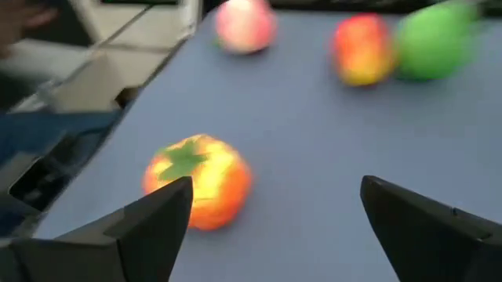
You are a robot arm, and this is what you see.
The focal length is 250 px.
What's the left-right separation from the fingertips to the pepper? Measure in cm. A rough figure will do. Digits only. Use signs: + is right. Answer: -5
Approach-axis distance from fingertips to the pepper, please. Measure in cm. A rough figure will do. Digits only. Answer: 6
